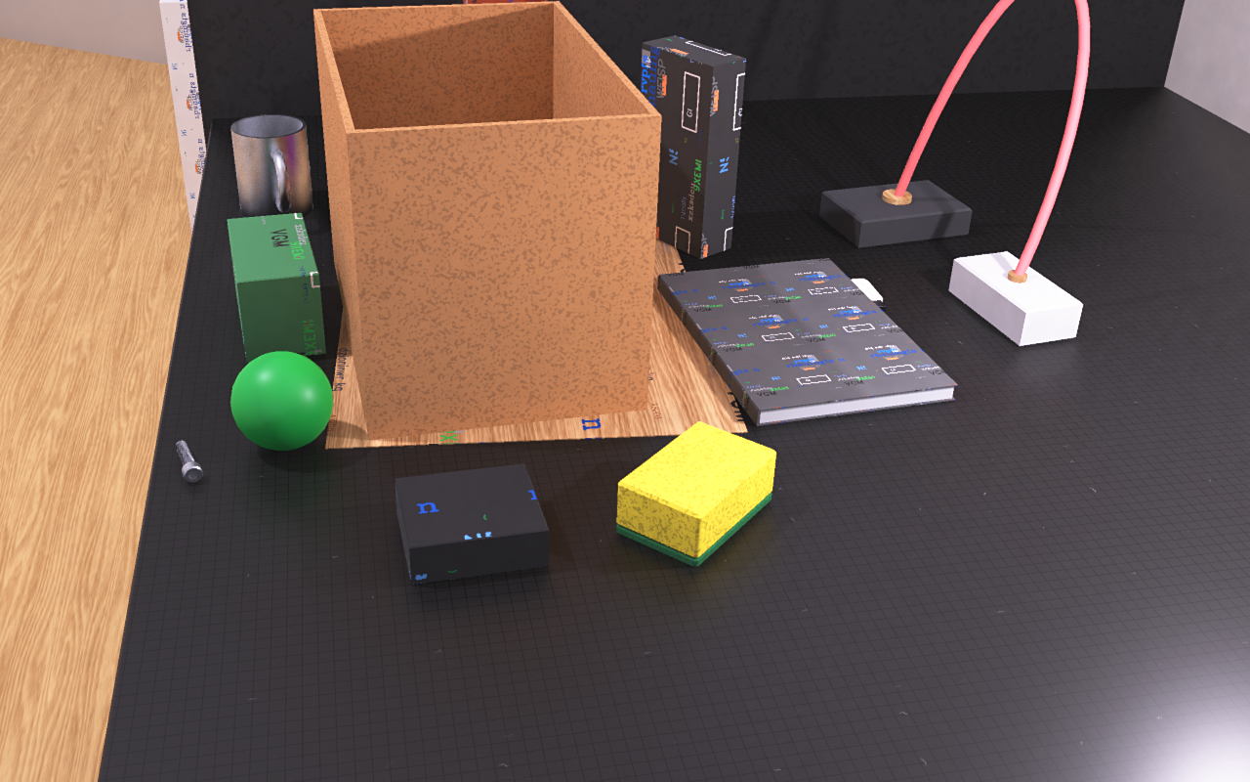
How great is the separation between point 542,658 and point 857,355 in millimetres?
405

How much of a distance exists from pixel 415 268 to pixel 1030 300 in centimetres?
50.7

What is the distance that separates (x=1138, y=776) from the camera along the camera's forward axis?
671 mm

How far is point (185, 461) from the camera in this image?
0.872 meters

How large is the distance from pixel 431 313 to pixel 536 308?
2.81 inches

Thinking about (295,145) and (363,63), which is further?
(295,145)

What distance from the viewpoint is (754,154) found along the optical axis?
1443mm

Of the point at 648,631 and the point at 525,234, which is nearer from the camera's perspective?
the point at 648,631

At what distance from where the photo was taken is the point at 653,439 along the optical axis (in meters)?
0.933

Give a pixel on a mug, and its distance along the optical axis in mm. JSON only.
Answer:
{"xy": [272, 165], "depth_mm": 1213}

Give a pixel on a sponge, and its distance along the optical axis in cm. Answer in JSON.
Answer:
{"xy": [695, 493], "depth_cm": 80.8}

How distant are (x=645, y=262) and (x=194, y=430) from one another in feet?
1.095

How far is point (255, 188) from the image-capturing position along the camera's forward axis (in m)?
1.224

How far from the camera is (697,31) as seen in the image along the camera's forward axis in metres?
1.553

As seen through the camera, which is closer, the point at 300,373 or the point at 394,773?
the point at 394,773

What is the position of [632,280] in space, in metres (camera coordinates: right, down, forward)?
(0.005, -0.076, 0.910)

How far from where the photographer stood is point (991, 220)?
130.4 cm

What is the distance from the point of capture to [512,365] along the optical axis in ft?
3.012

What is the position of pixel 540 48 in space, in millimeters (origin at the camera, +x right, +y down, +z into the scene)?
(-71, -287, 1116)
